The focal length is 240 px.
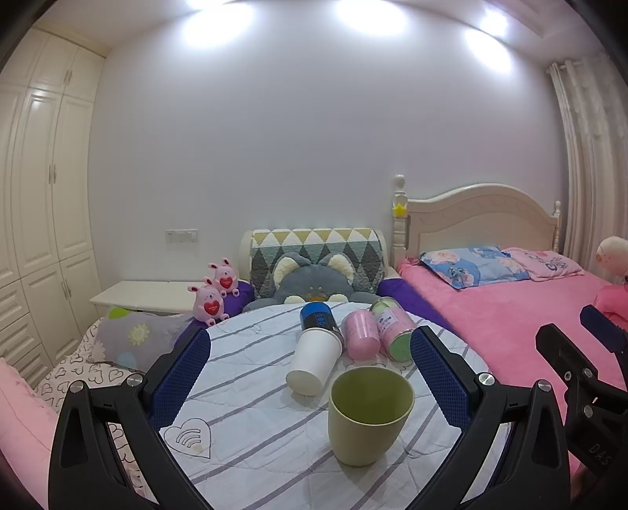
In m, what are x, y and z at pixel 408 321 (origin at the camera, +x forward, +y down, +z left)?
(0.374, 0.107, -0.168)

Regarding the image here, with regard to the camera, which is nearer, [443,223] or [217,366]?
[217,366]

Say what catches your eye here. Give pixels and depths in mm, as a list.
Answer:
- pale green cup (369,416): 219 mm
- grey cat cushion (312,283): 1039 mm
- round striped table (251,424): 245 mm
- pink-and-green canister (395,328): 364 mm
- blue can (319,317): 414 mm
- white paper cup (314,363): 304 mm

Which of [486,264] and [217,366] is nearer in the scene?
[217,366]

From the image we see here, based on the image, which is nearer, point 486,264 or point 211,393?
point 211,393

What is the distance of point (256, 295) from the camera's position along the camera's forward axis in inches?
45.42

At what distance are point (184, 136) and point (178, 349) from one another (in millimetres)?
1514

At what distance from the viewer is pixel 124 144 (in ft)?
3.863

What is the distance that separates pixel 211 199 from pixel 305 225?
575 millimetres

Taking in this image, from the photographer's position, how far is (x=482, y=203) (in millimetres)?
1253

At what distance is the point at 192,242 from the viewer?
54.22 inches

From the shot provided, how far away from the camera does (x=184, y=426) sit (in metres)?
0.223

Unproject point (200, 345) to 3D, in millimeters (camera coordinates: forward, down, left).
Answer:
(95, 39, 48)

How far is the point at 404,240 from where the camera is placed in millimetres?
1327

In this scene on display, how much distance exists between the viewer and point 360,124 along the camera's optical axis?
1.172 metres

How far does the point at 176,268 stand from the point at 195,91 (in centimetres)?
115.0

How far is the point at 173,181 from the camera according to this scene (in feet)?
4.154

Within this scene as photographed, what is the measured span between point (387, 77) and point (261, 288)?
1.393 meters
